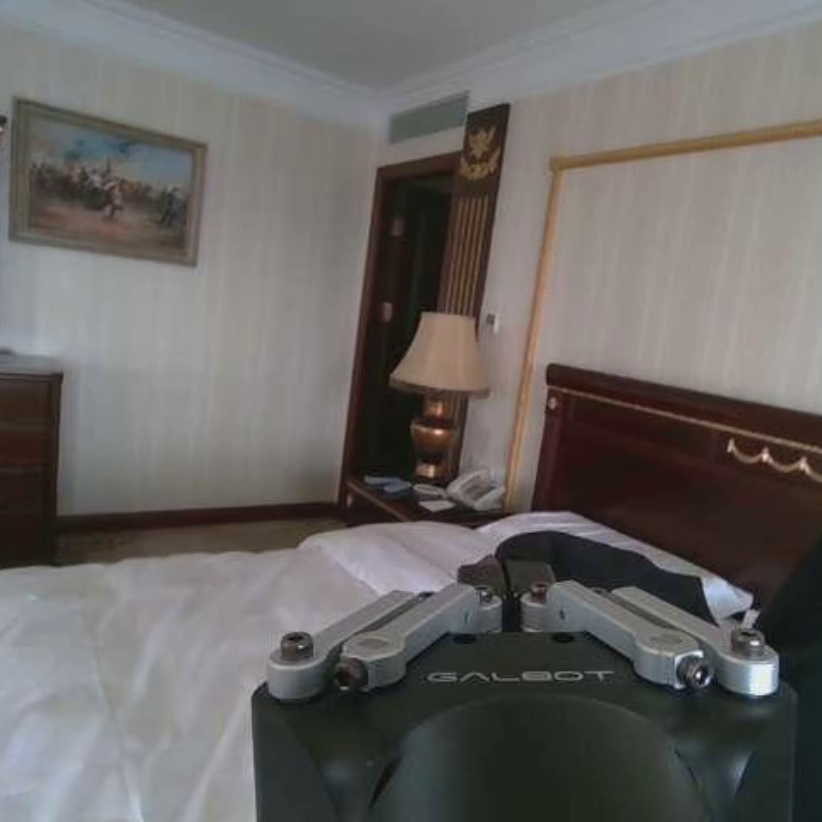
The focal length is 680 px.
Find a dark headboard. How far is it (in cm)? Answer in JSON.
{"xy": [728, 483], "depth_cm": 201.0}
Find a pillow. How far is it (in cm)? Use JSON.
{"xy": [728, 600], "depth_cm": 187.5}
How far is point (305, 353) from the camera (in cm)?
387.6
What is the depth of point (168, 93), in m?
3.197
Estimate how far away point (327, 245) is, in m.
3.823
